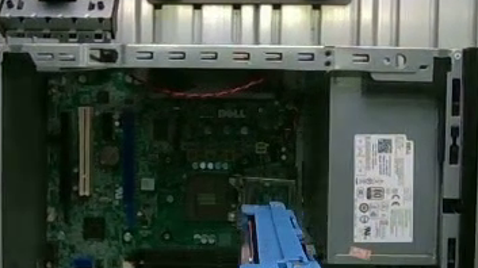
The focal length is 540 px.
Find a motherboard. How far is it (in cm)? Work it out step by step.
Position in the image: (157, 161)
Endpoints: (47, 193), (299, 197)
Apparent size = sqrt((299 - 47)^2 + (197 - 193)^2) = 252 px
Real size ≈ 24.6 cm
Depth = focal length * real size / apparent size = 540 * 24.6 / 252 = 52.7 cm
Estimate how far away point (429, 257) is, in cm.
38.5
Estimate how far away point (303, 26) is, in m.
0.538
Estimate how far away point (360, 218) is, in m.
0.384
